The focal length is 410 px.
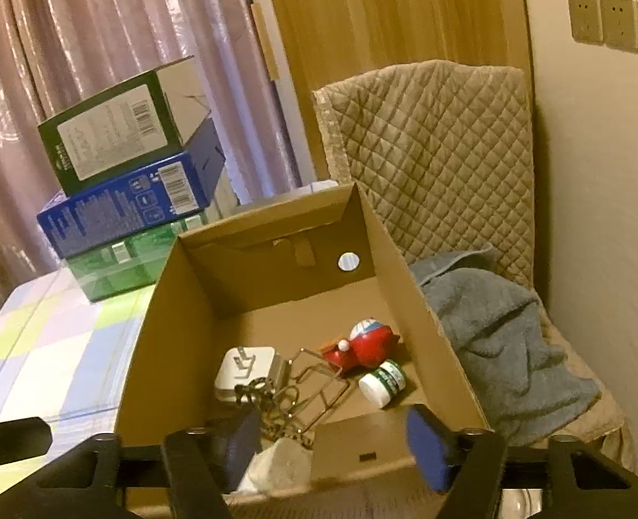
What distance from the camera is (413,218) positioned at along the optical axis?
0.786 m

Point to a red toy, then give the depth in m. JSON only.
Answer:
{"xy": [366, 343], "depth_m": 0.365}

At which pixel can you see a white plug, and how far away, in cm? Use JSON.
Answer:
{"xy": [245, 367], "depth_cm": 38.8}

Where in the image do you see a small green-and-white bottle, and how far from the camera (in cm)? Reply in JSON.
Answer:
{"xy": [384, 382], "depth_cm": 34.3}

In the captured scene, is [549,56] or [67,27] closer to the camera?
[549,56]

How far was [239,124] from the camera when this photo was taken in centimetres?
156.8

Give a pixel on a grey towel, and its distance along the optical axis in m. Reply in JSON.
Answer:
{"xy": [501, 339], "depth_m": 0.686}

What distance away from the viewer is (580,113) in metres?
0.649

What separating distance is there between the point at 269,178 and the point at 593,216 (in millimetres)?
1264

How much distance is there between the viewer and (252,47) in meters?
1.369

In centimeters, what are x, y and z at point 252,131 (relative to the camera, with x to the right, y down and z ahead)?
(-26.2, -50.8, 159.0)

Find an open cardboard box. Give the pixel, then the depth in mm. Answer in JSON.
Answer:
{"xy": [179, 284], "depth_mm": 423}

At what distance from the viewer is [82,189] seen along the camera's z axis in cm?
54.7

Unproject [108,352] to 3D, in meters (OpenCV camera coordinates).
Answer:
(-0.297, 0.122, 0.524)

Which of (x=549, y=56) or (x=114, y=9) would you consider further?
(x=114, y=9)

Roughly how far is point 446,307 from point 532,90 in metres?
0.525

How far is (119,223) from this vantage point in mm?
579

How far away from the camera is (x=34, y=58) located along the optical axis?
116.8 centimetres

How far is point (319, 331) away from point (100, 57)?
4.788ft

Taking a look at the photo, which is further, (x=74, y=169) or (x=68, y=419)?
(x=74, y=169)

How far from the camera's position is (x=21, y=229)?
1533 millimetres

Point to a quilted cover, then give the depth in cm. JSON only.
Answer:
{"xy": [435, 149], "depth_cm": 74.4}

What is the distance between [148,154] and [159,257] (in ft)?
0.534
